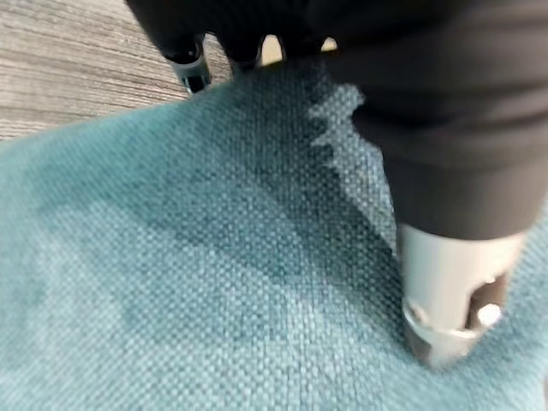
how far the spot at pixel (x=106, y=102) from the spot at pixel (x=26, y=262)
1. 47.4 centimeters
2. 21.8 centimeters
1
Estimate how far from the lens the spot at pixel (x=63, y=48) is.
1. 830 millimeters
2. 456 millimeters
2
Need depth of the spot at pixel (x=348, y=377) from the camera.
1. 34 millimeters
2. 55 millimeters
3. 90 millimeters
3
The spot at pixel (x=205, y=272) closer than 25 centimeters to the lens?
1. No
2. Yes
2
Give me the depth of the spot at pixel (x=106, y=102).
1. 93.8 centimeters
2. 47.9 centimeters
2
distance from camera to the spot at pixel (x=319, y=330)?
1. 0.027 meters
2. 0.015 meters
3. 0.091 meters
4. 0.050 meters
3
